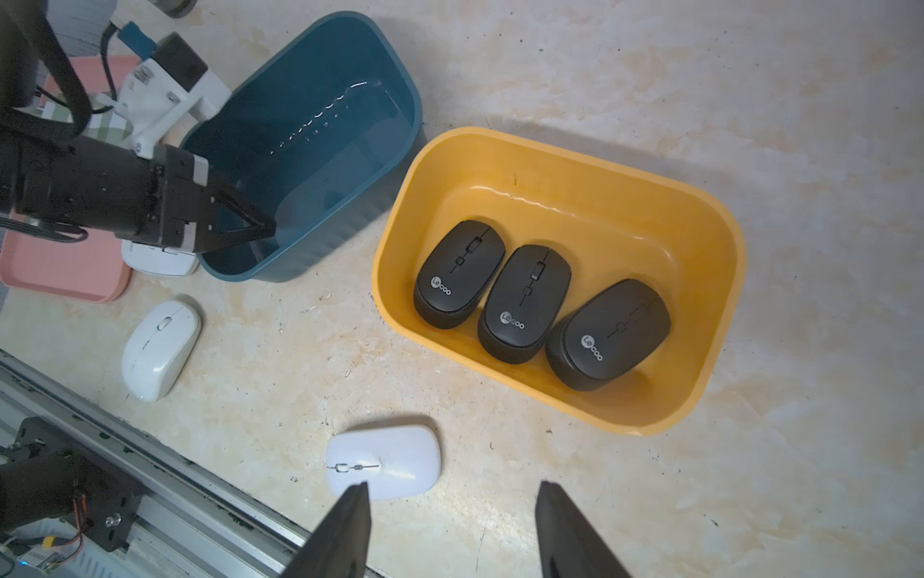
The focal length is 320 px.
**Gripper needs to face the blue bin at (x=315, y=139). What's the shift across and up/down (centimeters)? Number only. Positive means right and up.**
-15.6, 7.8

**How far is the yellow bin at (x=630, y=223) from my fingertips (centimeters)? Number only.**
25.4

**How far must you still advance to be level with the blue bin at (x=315, y=139) (centimeters)? Number only.**
32.6

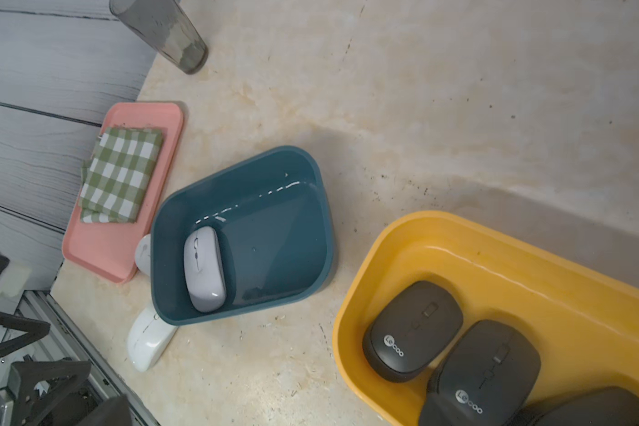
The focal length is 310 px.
**How far is the blue bin at (x=261, y=202) from my fingertips (centimeters)? Number only.**
32.9

**How far must you still advance to be level with the yellow bin at (x=606, y=334) (centimeters)? Number only.**
11.8

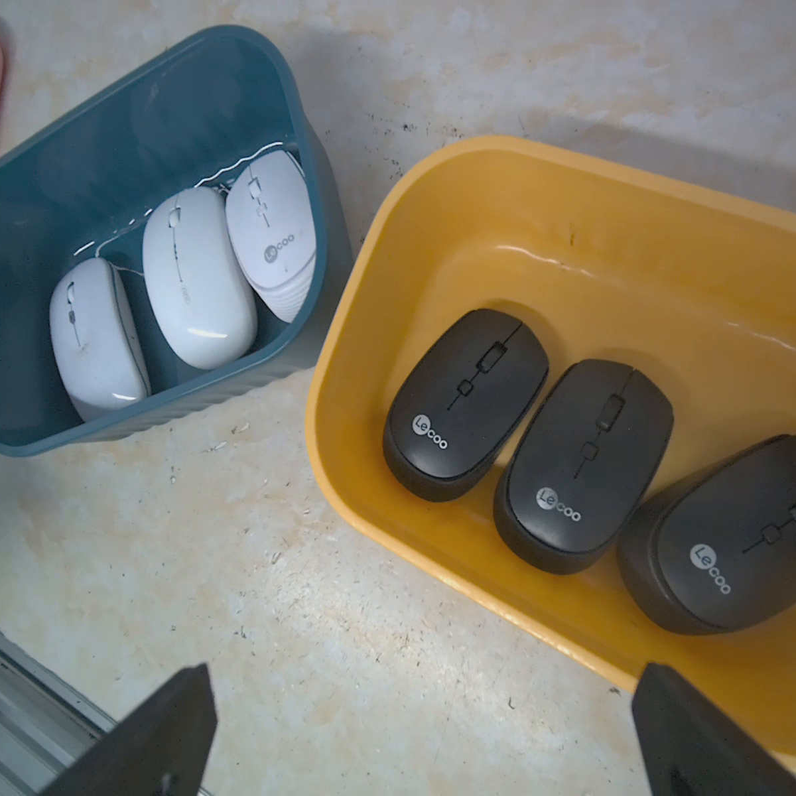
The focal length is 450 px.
**How far is the yellow bin at (x=792, y=324) from my fingertips (centimeters)? Number only.**
20.5

**How far must you still advance to be level with the blue bin at (x=208, y=103) (centimeters)? Number only.**
22.7

